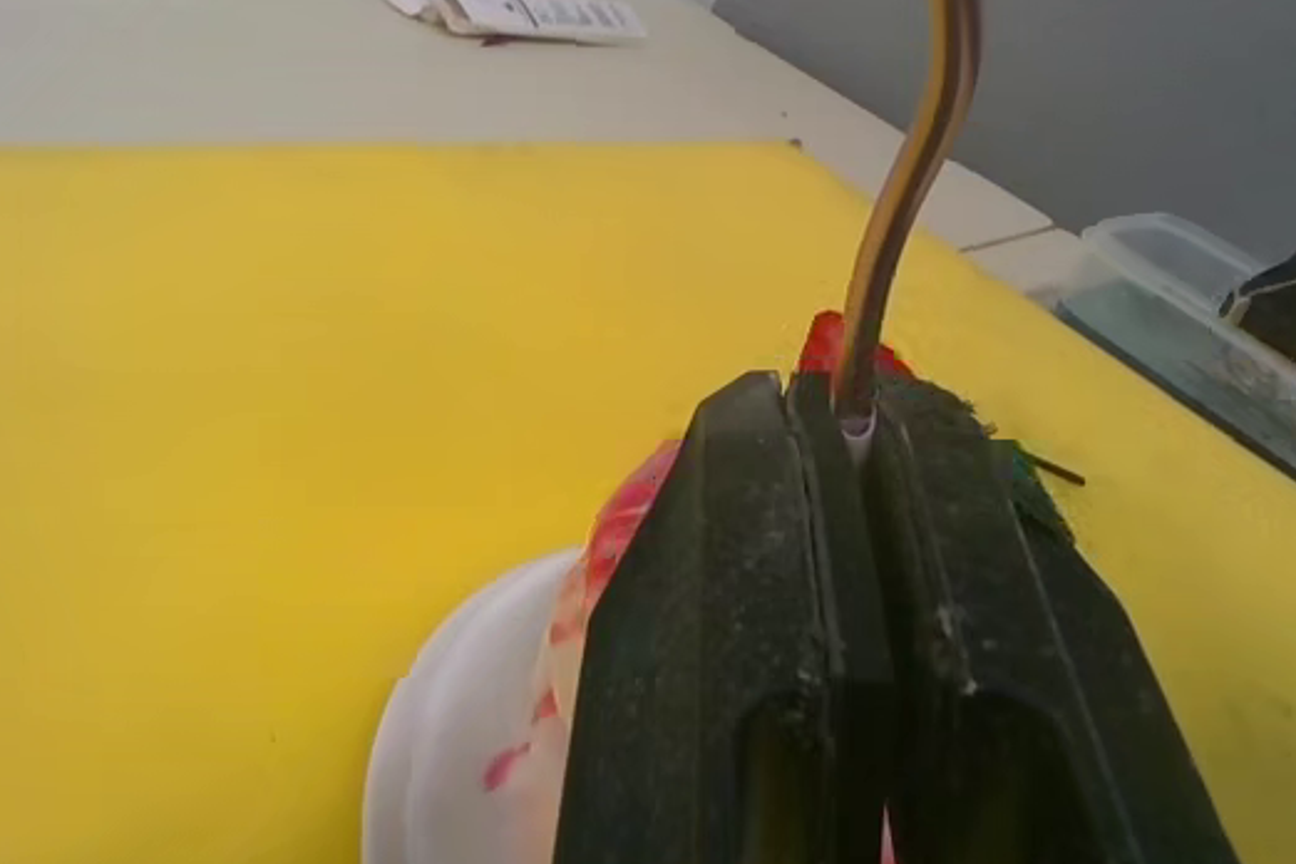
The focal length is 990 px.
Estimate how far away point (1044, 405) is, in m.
0.383
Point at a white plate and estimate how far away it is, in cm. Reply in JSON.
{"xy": [433, 830], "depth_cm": 14.2}
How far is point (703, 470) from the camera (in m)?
0.070
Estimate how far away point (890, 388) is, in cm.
8.1
